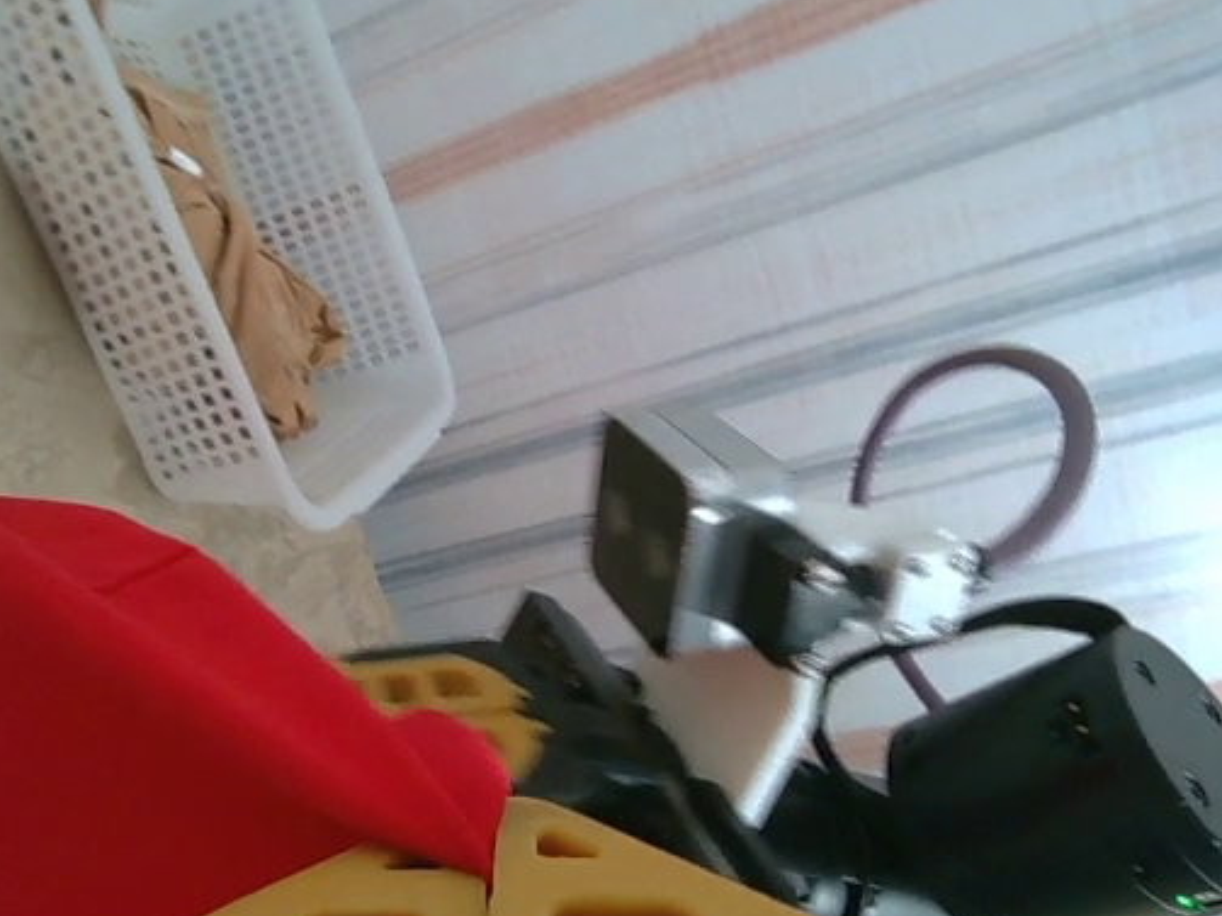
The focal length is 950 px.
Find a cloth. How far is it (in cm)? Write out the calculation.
Location: (283, 324)
Endpoints: (181, 90), (315, 398)
Span in the image = √((315 - 181)² + (398 - 90)²) = 336 px
True span ≈ 22.3 cm
Depth = focal length · true span / span in the image = 950 · 22.3 / 336 = 63.1 cm
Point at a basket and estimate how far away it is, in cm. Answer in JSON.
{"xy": [212, 8], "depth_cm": 61.7}
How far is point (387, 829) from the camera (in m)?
0.083
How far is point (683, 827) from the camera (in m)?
0.184
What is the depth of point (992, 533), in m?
0.667
